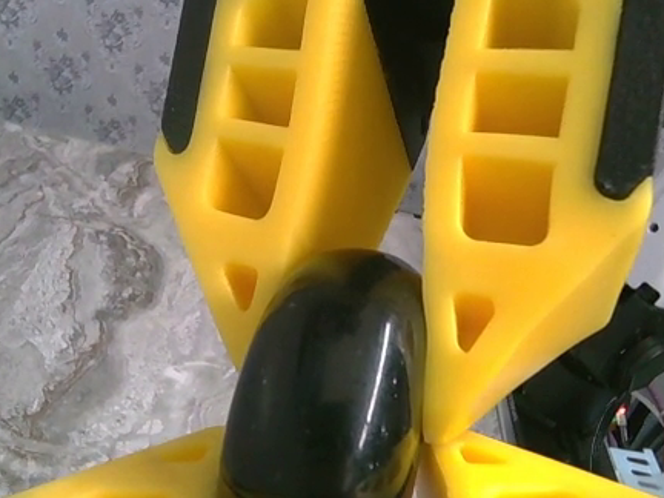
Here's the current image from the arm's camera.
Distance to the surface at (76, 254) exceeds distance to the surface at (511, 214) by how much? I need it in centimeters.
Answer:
42.7
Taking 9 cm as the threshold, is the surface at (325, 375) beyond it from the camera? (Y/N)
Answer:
N
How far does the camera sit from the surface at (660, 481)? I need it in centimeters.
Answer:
46.6
